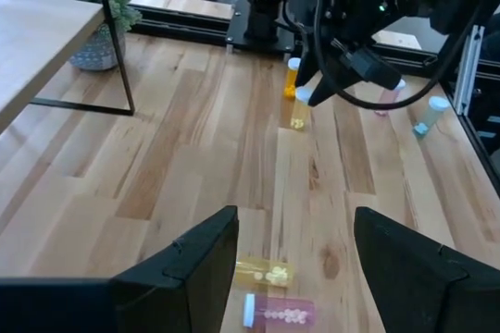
Based on the image, should the gripper go left or right to retreat from the white cap at 249,299?
Answer: right
Taking the white cap at 249,299 as the reference, is the yellow bottle at 301,114 closer or farther from the camera's point of view?
Answer: farther
Moving forward 0.054 meters, would the gripper's fingertips go farther than the pink bottle at 284,313? Reply YES or NO.
Answer: NO
Considering only the image's vertical axis, to reach the white cap at 249,299, which way does the yellow bottle at 301,114 need to move?
Answer: down
To get to the yellow bottle at 301,114, does the pink bottle at 284,313 need to travel up or down in the frame?
Answer: up
